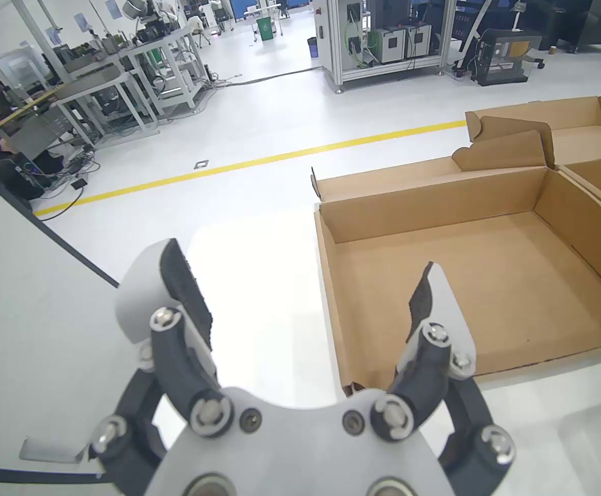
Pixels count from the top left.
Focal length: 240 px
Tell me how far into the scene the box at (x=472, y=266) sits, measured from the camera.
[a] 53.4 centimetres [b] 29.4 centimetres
b
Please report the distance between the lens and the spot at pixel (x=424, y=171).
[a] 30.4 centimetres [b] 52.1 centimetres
b
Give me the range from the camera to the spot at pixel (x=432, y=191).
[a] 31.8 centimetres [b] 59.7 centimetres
a
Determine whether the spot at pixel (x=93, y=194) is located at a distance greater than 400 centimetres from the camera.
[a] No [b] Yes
a
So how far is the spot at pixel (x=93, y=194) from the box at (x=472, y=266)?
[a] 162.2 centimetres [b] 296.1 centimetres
b
